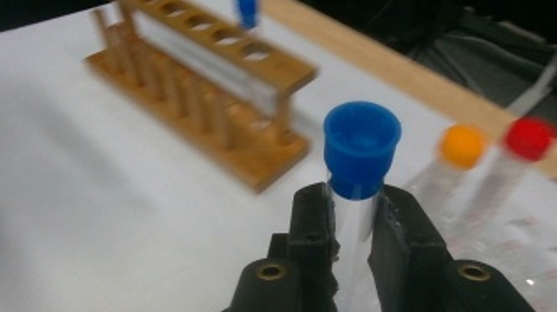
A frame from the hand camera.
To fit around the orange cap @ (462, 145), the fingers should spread 0.020 m.
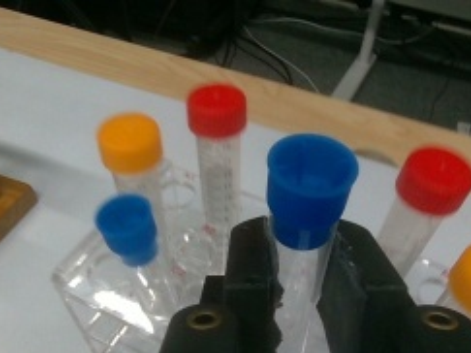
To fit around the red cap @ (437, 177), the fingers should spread 0.020 m.
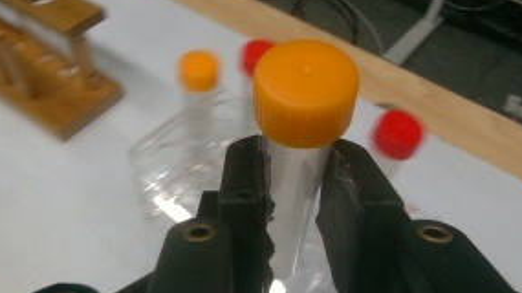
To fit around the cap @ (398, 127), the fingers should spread 0.018 m.
